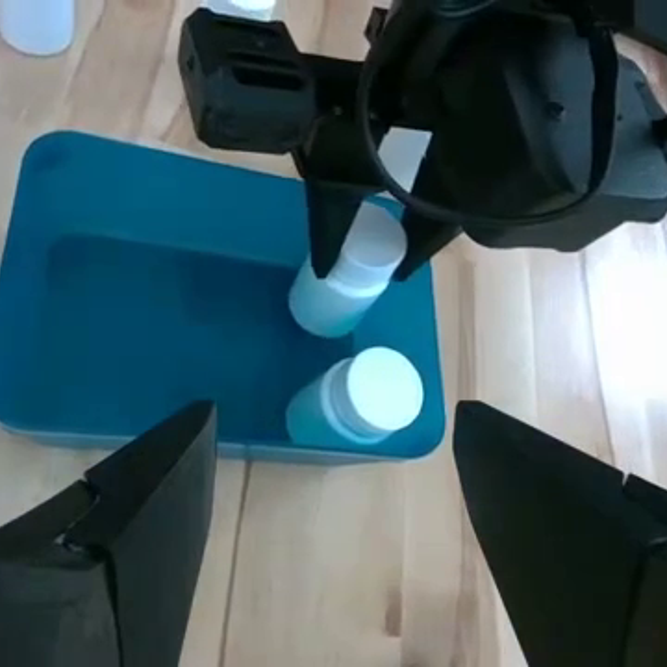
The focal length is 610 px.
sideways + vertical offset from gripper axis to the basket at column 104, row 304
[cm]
left: 10.4 centimetres / down: 3.8 centimetres

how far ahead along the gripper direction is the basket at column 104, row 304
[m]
~0.188 metres

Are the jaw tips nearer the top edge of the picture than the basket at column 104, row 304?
no

